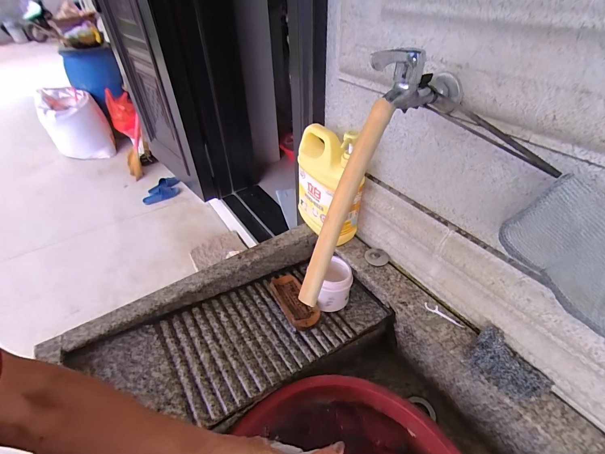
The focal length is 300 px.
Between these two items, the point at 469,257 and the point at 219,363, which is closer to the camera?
the point at 469,257

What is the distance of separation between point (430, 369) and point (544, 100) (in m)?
0.514

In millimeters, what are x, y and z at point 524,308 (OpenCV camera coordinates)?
(290, 106, 393)

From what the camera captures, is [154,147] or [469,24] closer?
[469,24]

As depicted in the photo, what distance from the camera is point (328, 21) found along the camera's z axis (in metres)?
0.514

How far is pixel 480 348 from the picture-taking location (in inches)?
17.31

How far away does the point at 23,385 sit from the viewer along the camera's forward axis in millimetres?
276

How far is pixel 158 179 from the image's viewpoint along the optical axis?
2.242 m

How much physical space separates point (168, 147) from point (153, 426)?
166.8 centimetres

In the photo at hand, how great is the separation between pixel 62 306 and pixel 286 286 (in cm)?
172.0

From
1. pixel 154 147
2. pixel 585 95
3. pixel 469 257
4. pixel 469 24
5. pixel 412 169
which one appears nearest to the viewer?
pixel 585 95

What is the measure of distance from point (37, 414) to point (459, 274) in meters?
0.532

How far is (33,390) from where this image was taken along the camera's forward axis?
279 millimetres

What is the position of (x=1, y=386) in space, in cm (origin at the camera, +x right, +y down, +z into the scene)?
(-26.4, 14.0, 26.4)

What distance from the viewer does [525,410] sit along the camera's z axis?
0.398 meters

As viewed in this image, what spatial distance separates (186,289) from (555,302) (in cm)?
56.1

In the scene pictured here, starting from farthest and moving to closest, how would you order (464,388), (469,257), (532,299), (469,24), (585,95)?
(464,388) > (469,257) > (532,299) > (469,24) > (585,95)

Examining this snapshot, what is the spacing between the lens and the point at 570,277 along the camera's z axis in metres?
0.286

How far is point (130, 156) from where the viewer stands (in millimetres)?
2442

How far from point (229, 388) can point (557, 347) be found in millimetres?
469

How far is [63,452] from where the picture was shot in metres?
0.281

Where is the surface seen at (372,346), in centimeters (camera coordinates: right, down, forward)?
(15.5, 26.5, 66.4)
